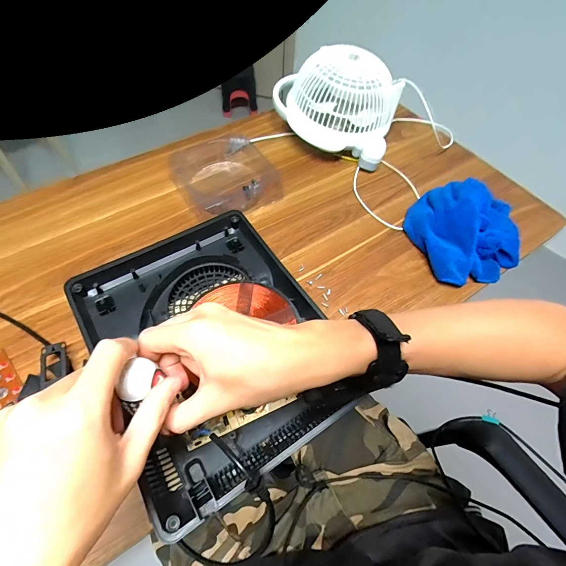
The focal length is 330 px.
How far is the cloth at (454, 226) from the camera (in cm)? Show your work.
Edges: (404, 232), (519, 232)
Real size ≈ 19.6 cm
Size in the image = 519 − 404 = 115 px
Distance from the camera = focal length × real size ÷ size in the image = 330 × 19.6 ÷ 115 = 56.2 cm
